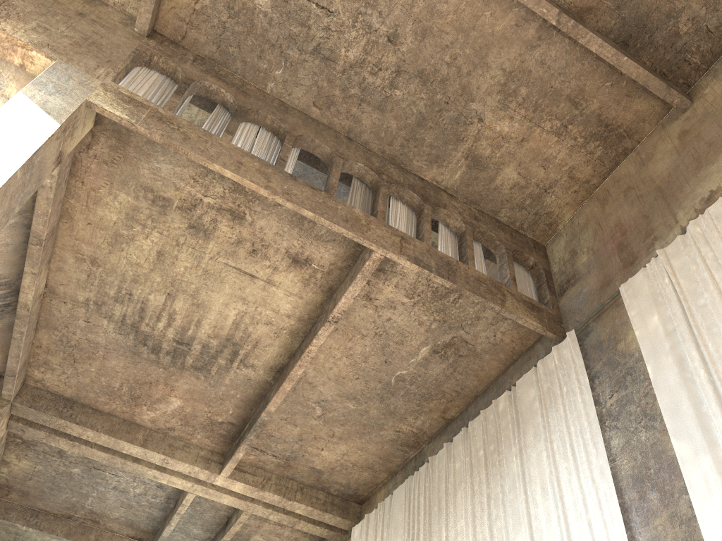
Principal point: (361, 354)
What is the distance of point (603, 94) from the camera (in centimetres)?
1017

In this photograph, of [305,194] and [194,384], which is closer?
[305,194]

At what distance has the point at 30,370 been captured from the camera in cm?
1282

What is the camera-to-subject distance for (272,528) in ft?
54.4

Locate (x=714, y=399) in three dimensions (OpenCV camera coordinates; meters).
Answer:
(3.96, 0.50, 6.93)

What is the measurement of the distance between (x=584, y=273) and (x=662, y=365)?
312 centimetres

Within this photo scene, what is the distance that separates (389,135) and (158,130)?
4212 mm

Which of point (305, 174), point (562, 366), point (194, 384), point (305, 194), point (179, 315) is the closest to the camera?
point (305, 194)

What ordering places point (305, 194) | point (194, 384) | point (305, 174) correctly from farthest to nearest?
point (305, 174) → point (194, 384) → point (305, 194)

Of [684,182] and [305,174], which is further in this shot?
[305,174]

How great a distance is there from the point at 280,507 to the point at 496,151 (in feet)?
31.0

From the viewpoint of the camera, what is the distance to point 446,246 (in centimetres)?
1101

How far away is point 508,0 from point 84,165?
685 centimetres

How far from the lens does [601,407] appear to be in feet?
29.2

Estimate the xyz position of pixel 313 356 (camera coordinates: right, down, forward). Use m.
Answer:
(-0.85, 0.03, 11.08)

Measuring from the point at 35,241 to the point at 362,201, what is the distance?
5293 mm

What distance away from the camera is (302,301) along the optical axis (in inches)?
430

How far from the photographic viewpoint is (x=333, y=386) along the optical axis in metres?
12.4

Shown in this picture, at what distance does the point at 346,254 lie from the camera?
1014 cm

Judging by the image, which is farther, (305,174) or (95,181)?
(305,174)

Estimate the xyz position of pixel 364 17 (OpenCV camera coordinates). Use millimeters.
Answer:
(49, -5243, 9652)

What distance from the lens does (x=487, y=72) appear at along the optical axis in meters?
10.1

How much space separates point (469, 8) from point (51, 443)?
11903mm
